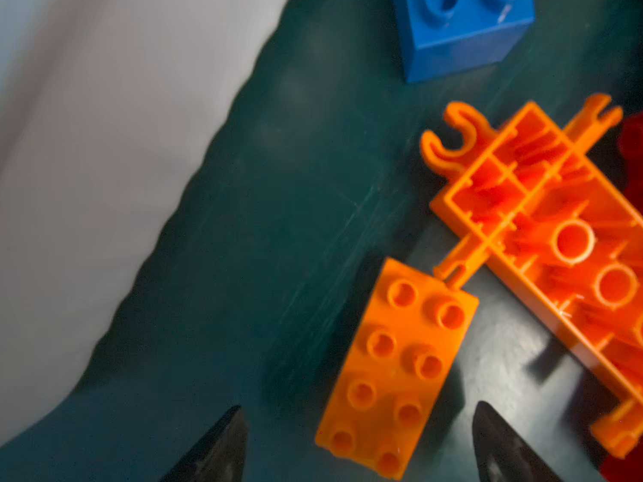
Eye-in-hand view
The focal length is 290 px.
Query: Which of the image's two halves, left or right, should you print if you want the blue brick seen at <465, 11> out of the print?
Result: Left
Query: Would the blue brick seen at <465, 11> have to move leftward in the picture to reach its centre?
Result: Yes
